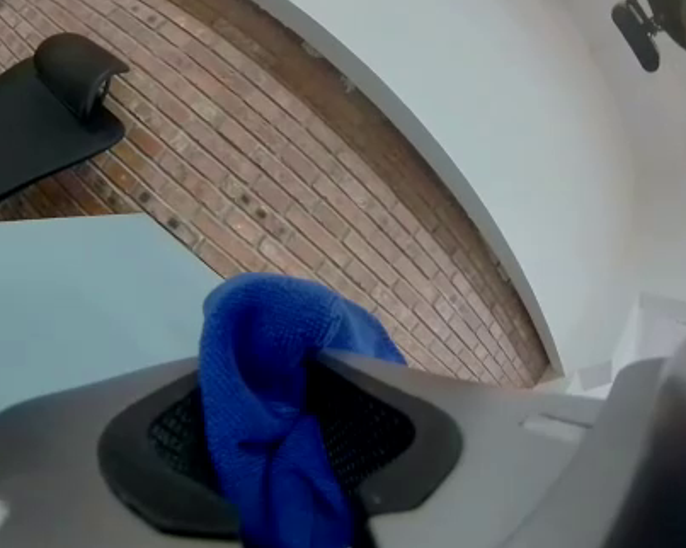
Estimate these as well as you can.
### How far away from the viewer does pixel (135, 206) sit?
20.1 inches

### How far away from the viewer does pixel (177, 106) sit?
19.3 inches

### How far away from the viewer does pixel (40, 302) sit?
5.0 inches

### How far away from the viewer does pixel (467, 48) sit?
25.3 inches

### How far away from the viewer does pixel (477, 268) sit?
40.1 inches

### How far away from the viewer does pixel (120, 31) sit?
13.6 inches

